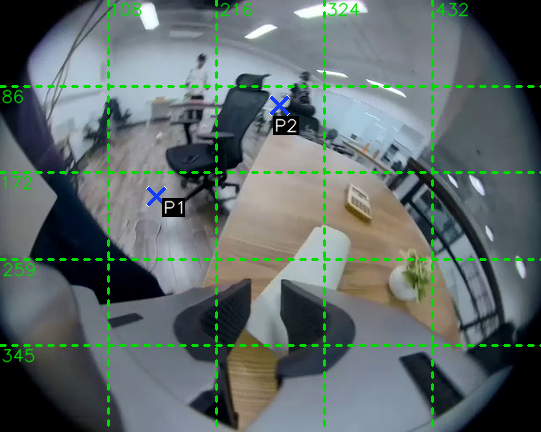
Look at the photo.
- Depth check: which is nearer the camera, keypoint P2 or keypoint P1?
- keypoint P1
